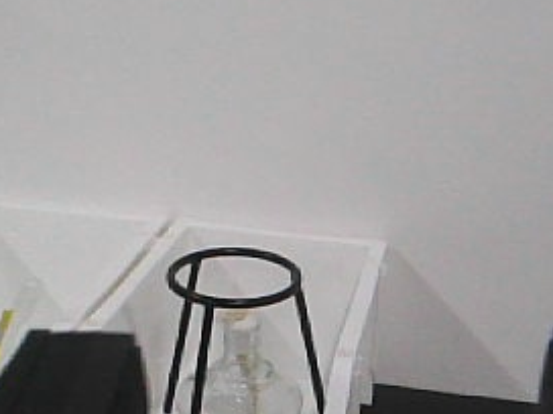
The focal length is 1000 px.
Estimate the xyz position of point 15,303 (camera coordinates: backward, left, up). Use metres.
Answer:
(-0.778, 0.193, -0.071)

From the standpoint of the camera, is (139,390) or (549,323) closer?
(139,390)

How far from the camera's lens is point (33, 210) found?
0.761 m

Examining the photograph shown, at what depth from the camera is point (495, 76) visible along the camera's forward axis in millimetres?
669

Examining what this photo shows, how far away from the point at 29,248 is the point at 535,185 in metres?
0.371

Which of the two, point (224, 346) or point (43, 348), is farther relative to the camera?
point (224, 346)

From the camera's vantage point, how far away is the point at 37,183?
2.504 feet

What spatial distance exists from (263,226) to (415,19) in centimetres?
18.8

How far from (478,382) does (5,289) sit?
0.356m

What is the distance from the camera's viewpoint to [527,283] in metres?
0.712

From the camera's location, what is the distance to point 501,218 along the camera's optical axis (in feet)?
2.299

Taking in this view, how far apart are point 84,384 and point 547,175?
61.8cm

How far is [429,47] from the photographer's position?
2.204 ft

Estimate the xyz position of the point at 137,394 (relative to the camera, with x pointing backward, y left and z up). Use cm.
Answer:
(-11.1, 1.5, -2.0)

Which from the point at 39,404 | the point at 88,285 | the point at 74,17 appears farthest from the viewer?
the point at 88,285

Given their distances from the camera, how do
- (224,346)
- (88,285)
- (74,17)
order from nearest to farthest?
(224,346)
(74,17)
(88,285)

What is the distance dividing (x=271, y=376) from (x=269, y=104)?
19.0cm

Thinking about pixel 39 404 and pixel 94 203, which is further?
pixel 94 203

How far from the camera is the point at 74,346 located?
0.110 m

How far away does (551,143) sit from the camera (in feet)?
2.219

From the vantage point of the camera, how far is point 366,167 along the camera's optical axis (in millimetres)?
708

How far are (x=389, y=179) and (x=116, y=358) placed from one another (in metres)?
0.608

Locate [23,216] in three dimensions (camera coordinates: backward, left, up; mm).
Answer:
(-762, 184, -6)
